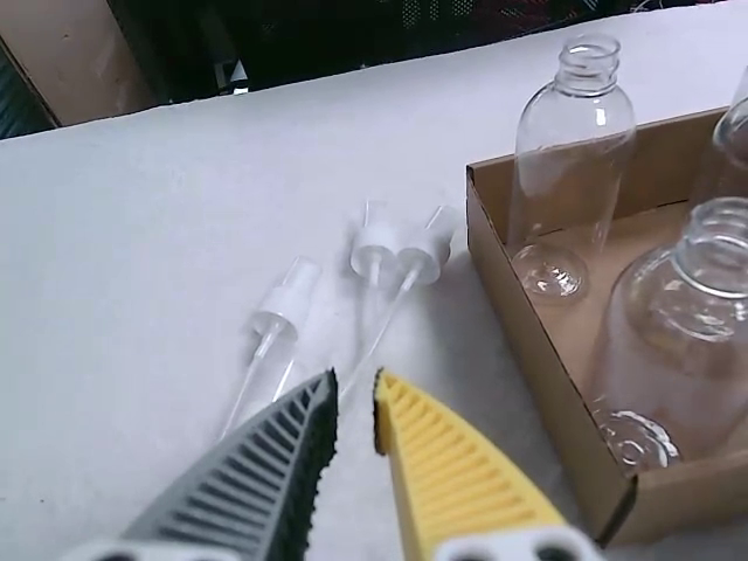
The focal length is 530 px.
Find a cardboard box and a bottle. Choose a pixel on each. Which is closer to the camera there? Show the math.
Cardboard box: pixel (643, 507), depth ≈ 15.1 cm
Bottle: pixel (577, 125), depth ≈ 18.8 cm
Depths: 15.1 < 18.8
Closer to the camera: cardboard box
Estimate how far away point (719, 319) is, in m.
0.128
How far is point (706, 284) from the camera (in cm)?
12.3
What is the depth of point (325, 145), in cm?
37.4
